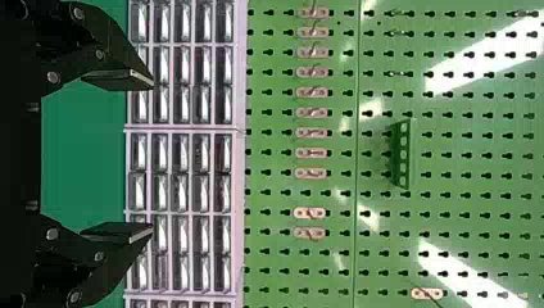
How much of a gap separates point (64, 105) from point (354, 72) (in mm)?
595

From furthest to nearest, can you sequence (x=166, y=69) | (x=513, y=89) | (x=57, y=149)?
(x=513, y=89)
(x=166, y=69)
(x=57, y=149)

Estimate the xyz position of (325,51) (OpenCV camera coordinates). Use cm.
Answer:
(12.9, -26.0, 68.6)

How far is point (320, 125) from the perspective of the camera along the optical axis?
68.9 cm

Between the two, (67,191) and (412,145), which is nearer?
(67,191)

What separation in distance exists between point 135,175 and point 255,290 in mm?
411

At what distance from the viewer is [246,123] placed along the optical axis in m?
0.694

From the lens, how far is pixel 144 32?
53.5 centimetres

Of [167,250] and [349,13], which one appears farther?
[349,13]

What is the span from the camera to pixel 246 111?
0.699 metres

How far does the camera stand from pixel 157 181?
0.546m

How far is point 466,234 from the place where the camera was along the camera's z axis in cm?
69.0

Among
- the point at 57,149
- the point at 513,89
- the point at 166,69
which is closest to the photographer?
the point at 57,149

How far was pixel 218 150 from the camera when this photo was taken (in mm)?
548

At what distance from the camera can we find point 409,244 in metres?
0.688

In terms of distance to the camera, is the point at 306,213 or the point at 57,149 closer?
the point at 57,149

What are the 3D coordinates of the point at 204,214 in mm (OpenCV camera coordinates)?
(-135, 115, 543)

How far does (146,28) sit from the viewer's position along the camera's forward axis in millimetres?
540

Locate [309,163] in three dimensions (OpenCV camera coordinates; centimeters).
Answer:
(9.1, 1.8, 69.1)

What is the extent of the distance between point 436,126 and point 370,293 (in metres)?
0.449

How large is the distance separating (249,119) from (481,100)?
0.577m

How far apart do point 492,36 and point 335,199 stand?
0.567 m

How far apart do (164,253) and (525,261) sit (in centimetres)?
85.4
